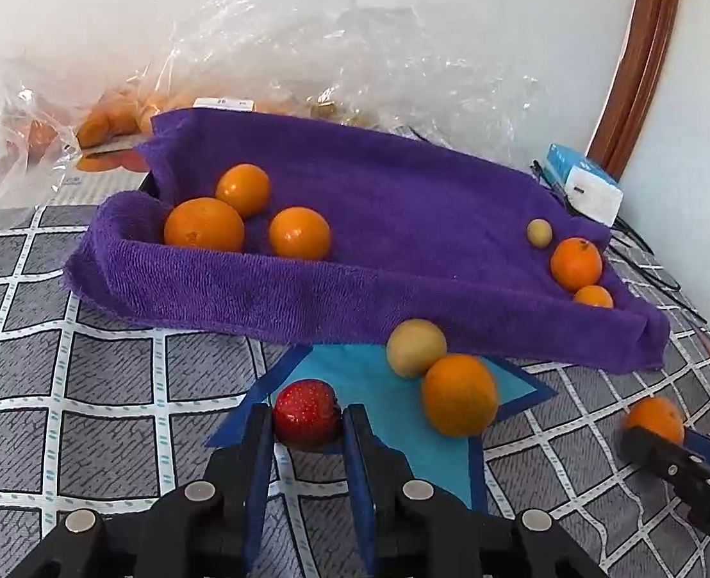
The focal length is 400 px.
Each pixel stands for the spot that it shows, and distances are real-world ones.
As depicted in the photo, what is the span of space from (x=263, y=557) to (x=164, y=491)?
0.130 feet

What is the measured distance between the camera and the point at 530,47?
458 mm

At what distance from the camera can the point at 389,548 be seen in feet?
0.211

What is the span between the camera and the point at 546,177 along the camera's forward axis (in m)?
0.560

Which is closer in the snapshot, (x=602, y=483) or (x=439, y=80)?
(x=602, y=483)

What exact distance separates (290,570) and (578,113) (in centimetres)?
72.7

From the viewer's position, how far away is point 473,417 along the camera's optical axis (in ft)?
0.476

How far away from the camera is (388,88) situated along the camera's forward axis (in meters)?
0.384

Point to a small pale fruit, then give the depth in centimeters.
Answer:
(539,233), 30.6 centimeters

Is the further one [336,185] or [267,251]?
[336,185]

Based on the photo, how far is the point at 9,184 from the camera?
178 millimetres

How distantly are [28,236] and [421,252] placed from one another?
24.4 cm

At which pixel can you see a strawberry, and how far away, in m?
(305, 412), 0.110 m

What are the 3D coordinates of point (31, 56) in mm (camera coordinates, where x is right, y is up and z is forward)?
(-348, 277, 271)

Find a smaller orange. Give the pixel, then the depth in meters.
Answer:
(460,395), 0.145 meters

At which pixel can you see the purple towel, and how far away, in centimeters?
[377,190], 30.9 centimeters

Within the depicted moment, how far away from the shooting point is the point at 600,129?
0.574 meters

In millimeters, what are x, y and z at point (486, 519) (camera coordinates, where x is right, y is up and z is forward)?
(29, -47, 70)

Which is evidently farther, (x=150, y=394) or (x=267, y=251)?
(x=267, y=251)

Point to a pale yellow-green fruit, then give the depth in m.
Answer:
(416, 348), 0.164 m

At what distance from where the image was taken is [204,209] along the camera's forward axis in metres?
0.178

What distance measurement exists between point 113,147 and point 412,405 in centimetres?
32.2
